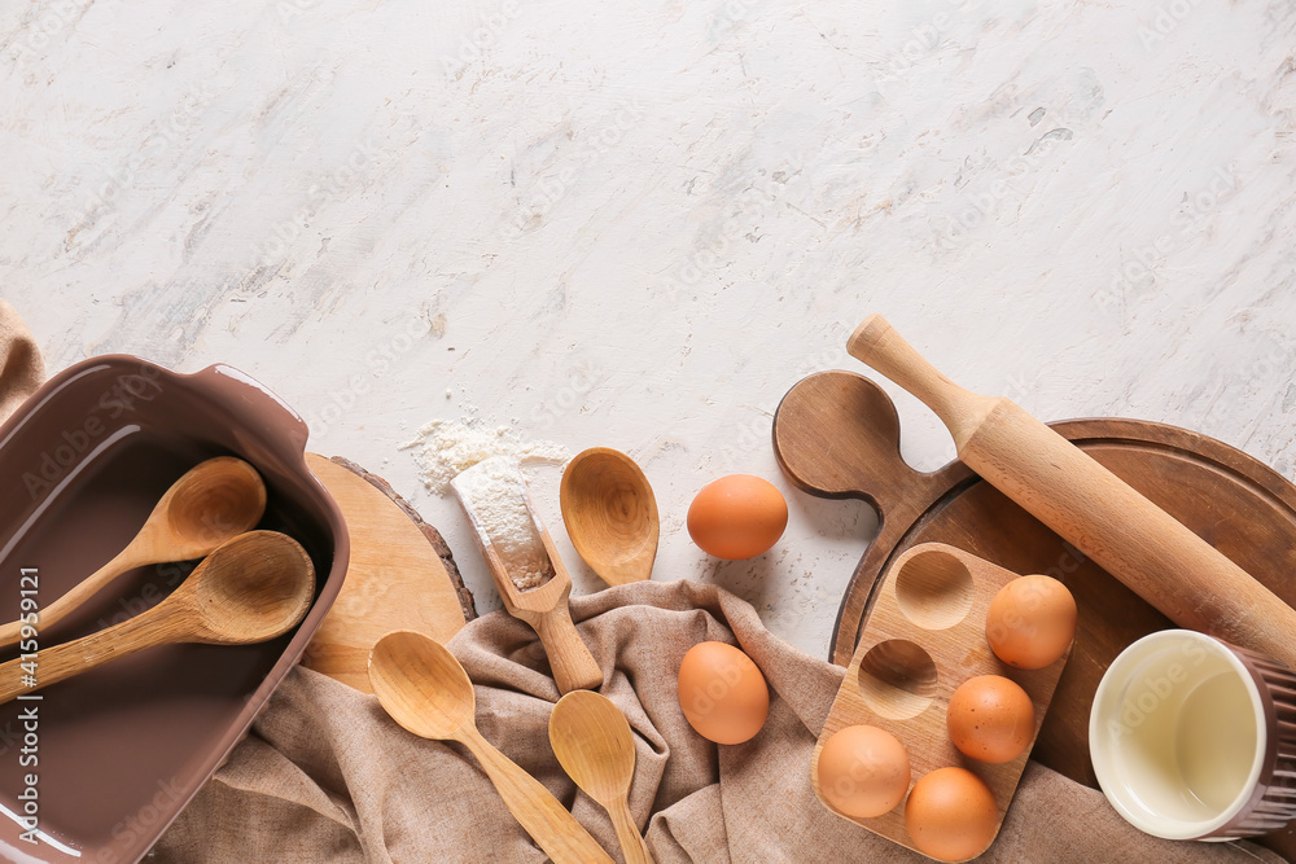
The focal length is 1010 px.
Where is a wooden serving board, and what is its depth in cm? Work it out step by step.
Position in the image: (929, 672)
Opposite edges: (901, 843), (950, 548)
Size in the image = √((950 - 901)² + (843 - 548)²) = 299 px
Physical size ≈ 15.7 cm
Depth = focal length × physical size / size in the image = 1010 × 15.7 / 299 = 53.0 cm
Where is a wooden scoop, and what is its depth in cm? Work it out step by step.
Position in the image: (535, 599)
Opposite edges: (468, 469), (587, 687)
Size in the image = √((587 - 468)² + (687 - 469)²) = 248 px
Physical size ≈ 13.6 cm
Depth = focal length × physical size / size in the image = 1010 × 13.6 / 248 = 55.4 cm
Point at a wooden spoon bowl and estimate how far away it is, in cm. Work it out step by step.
Position in the image: (611, 514)
Opposite edges: (590, 448), (633, 580)
Size in the image = √((633 - 590)² + (580 - 448)²) = 139 px
Physical size ≈ 8.1 cm
Depth = focal length × physical size / size in the image = 1010 × 8.1 / 139 = 58.9 cm
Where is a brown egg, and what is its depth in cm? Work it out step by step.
Position in the image: (722, 693)
Opposite edges: (696, 645), (748, 740)
Size in the image = √((748 - 696)² + (740 - 645)²) = 108 px
Physical size ≈ 5.6 cm
Depth = focal length × physical size / size in the image = 1010 × 5.6 / 108 = 52.4 cm
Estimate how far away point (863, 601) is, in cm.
54.7
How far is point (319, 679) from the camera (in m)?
0.528
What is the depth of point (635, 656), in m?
0.556
